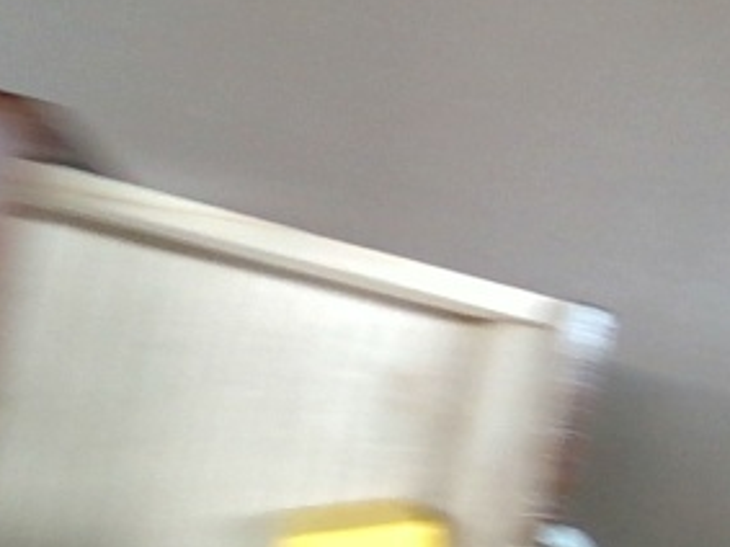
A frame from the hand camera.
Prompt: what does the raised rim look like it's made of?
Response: it looks like light-coloured wood.

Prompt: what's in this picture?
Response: it's a blurry close-up of a pale, shallow tray or box with a raised rim, with part of something yellow at the bottom and a plain grey surface behind.

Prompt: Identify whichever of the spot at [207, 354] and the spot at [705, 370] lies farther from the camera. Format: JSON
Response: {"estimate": "spot at [705, 370]"}

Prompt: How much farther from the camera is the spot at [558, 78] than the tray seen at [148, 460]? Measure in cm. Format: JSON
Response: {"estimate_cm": 14.3}

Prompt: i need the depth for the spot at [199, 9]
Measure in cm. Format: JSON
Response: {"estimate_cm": 50.0}

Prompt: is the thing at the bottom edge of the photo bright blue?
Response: no, it's yellow.

